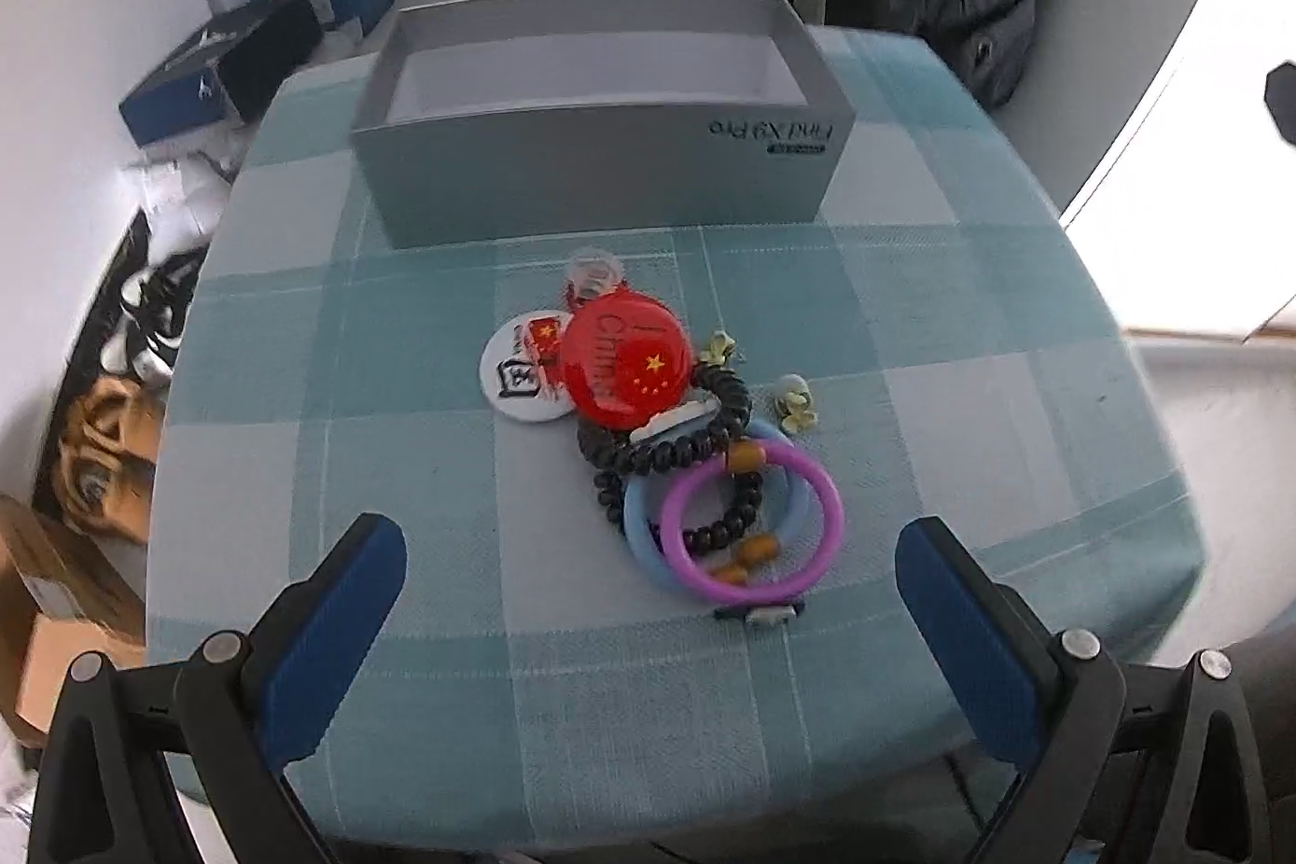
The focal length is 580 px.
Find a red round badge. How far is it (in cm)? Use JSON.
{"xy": [625, 352], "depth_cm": 17.6}
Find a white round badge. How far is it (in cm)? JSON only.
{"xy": [516, 372], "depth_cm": 19.0}
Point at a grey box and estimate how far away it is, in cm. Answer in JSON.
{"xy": [620, 107], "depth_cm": 17.4}
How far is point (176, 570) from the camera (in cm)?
14.4
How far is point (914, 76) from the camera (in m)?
0.31
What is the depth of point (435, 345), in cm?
19.8
